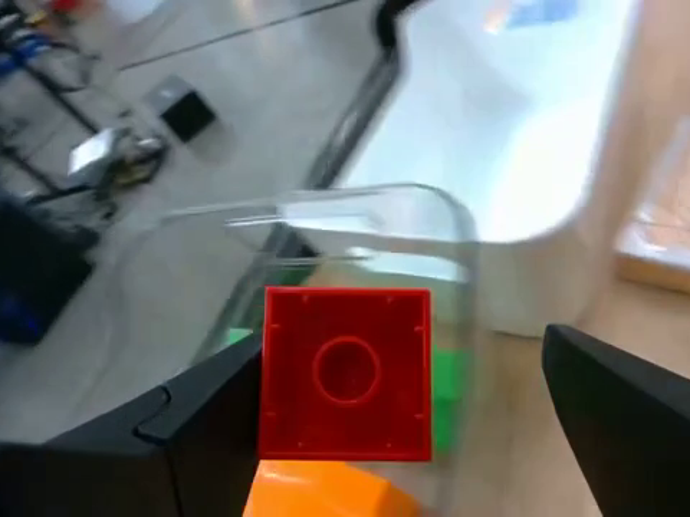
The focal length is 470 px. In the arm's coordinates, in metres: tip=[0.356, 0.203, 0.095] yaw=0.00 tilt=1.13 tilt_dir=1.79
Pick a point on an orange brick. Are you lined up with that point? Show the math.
Orange brick: at (325, 493)
Spot straight below the gripper: (518, 479)
Offset right in the image ≈ -0.066 m
Offset up in the image ≈ -0.007 m
Image right, in the arm's axes = (cos(yaw), sin(yaw)) = (cos(0.00), sin(0.00)) = (1.000, 0.000)
Image up, in the arm's axes = (-sin(yaw), cos(yaw)) = (0.000, 1.000)
Move = offset right × image right + offset up × image up = -0.066 × (1.000, 0.000) + (-0.007) × (0.000, 1.000) = (-0.066, -0.007) m
Goal = tip + move = (0.356, 0.203) + (-0.066, -0.007) = (0.290, 0.196) m
Distance to move = √((-0.066)² + (-0.007)²) = 0.066 m
Lined up (within 0.02 m)? 0.066 ≥ 0.02, so no
